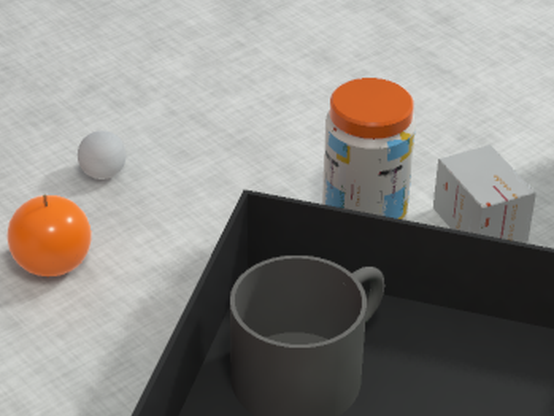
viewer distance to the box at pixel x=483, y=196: 1106mm
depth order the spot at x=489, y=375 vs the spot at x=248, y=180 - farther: the spot at x=248, y=180
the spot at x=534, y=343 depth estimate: 1049mm
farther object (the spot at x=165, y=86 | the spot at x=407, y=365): the spot at x=165, y=86
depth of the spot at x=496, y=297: 1059mm
